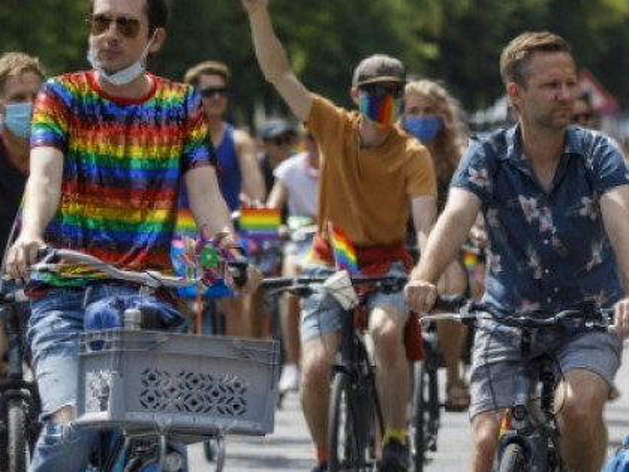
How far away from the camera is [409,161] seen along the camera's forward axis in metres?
22.5

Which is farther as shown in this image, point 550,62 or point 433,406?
point 433,406

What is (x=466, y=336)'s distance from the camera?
99.3 ft

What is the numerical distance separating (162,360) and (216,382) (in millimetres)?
144

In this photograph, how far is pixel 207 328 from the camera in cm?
3403

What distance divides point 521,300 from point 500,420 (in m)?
0.52

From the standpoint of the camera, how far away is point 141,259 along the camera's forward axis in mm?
15244

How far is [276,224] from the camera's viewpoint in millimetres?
33282

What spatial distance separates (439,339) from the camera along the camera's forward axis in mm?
26748

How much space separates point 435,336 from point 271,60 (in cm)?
375

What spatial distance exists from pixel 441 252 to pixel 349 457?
5382 mm

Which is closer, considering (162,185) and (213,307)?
(162,185)

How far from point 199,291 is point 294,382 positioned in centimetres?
2010

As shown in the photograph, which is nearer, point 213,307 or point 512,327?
point 512,327

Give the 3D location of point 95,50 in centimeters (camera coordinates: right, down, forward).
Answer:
(-58, -49, 1528)

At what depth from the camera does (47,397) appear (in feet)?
48.7

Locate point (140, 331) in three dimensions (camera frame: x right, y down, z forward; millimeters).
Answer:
(-405, 223, 13377)

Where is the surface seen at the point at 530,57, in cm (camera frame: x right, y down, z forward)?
(62, -51, 1639)

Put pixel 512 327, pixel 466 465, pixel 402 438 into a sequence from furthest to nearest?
pixel 466 465
pixel 402 438
pixel 512 327

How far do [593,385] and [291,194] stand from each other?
17874mm

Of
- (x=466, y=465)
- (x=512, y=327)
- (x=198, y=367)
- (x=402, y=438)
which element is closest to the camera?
(x=198, y=367)

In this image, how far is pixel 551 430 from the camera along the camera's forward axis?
618 inches

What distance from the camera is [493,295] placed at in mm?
16655
